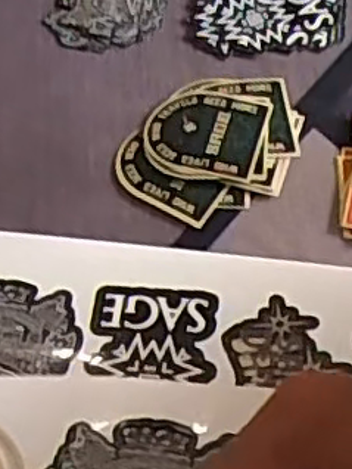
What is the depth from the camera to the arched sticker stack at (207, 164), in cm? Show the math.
Opposite edges: (114, 155), (298, 154)
True size parallel to the image plane ~ 10.5 cm
Apparent size = sqrt((298 - 114)**2 + (155 - 154)**2) = 184 px
Focal length ~ 860 px
Distance = focal length * true size / apparent size = 860 * 10.5 / 184 = 49.1 cm
